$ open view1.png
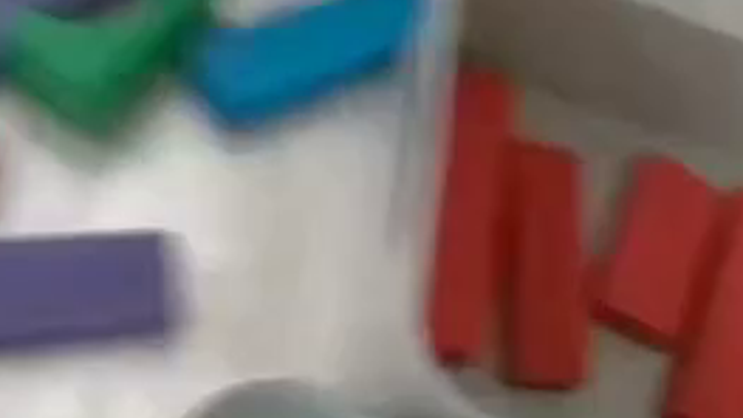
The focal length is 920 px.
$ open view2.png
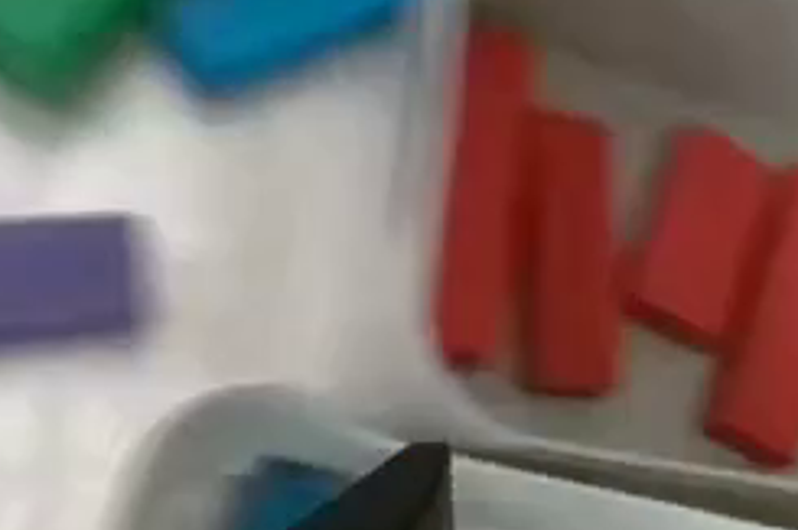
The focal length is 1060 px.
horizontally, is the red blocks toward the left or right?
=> Right
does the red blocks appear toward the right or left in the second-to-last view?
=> Right
